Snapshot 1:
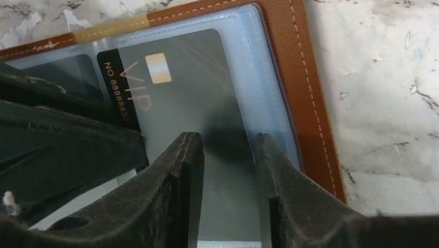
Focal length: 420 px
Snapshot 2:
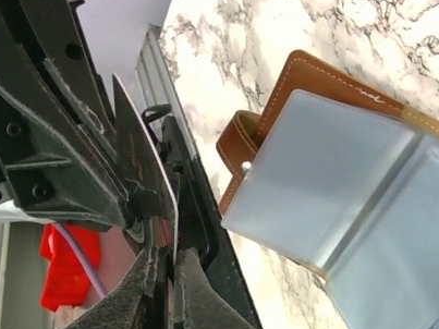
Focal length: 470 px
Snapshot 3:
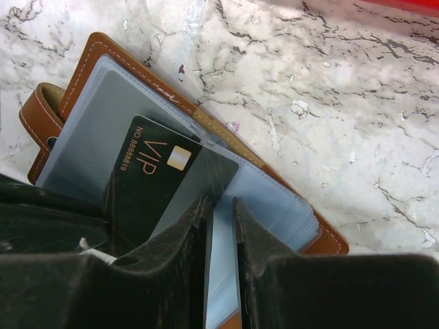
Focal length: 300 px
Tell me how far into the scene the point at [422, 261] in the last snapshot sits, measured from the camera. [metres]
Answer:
Around 0.032 m.
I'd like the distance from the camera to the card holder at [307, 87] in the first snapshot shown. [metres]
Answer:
Around 0.140 m.
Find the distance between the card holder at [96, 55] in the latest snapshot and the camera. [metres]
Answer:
Around 0.143 m.
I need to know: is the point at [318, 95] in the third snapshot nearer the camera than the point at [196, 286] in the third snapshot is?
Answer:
No.
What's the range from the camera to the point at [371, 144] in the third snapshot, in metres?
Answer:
Around 0.126 m.
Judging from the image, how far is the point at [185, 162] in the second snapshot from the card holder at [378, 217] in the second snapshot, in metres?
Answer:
Around 0.264 m.
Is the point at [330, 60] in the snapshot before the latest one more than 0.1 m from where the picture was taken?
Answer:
Yes.
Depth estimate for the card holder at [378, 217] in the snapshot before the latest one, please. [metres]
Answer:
Around 0.229 m.
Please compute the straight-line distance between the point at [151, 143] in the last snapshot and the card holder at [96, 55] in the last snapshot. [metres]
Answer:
Around 0.049 m.
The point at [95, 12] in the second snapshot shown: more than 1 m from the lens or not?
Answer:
No.
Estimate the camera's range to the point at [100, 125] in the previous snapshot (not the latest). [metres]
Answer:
Around 0.180 m.
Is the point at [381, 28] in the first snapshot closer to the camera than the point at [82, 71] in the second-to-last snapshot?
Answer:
Yes.
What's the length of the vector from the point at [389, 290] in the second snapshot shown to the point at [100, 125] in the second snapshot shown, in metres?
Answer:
Around 0.147 m.
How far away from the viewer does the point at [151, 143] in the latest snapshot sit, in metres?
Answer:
Around 0.142 m.
